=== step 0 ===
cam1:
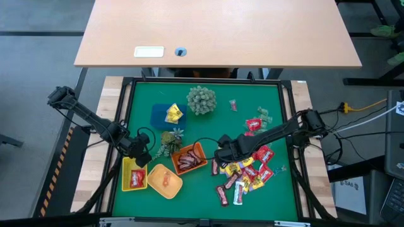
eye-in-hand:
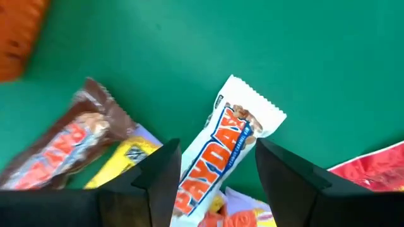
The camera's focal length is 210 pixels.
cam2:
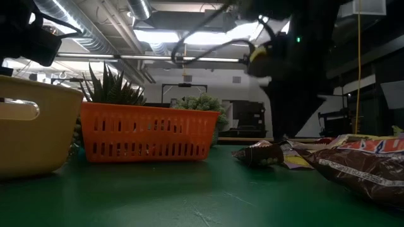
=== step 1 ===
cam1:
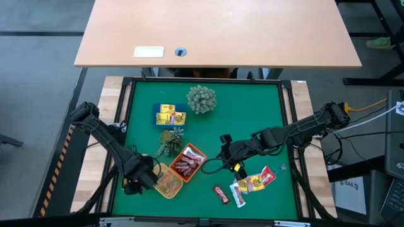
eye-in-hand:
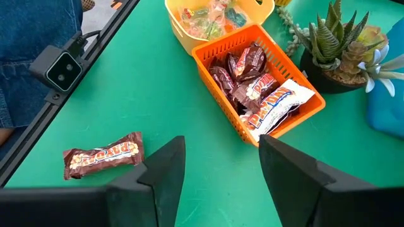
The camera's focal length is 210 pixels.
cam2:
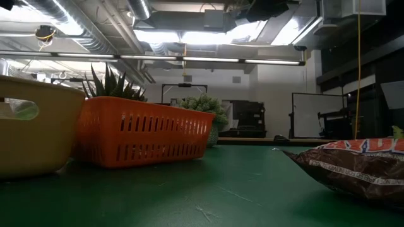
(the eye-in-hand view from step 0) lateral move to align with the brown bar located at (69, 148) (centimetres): left 8
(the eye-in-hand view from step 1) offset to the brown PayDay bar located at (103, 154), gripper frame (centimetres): left 13, down 8, forward 11
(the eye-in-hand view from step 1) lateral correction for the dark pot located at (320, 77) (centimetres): right 16
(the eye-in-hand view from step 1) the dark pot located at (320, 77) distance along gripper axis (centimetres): 19
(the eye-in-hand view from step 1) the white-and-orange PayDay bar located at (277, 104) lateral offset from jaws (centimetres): right 8
